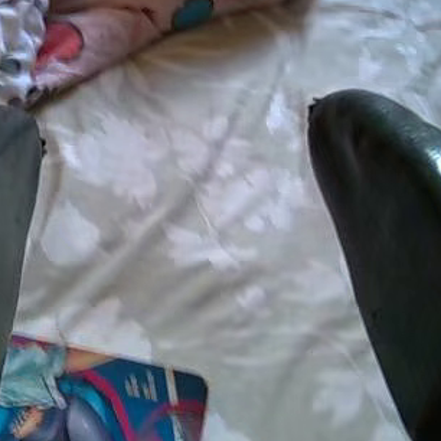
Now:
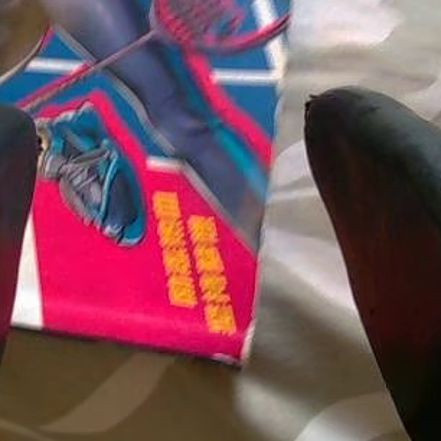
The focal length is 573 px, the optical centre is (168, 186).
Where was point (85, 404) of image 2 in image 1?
out of view
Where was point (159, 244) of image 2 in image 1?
out of view
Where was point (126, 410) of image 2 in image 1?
out of view
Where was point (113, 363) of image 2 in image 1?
out of view
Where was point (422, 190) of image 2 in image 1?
on the gripper
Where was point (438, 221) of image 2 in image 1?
on the gripper
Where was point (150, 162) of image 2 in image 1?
out of view
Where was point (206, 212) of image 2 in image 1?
out of view
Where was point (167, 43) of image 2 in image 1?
out of view
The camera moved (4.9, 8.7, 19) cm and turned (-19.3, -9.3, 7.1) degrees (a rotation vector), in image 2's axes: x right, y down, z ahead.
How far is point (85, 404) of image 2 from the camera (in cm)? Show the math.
Match in image 1: out of view, so can't triangulate
Depth: about 15.8 cm
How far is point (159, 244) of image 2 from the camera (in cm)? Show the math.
Match in image 1: out of view, so can't triangulate
Depth: about 14.3 cm
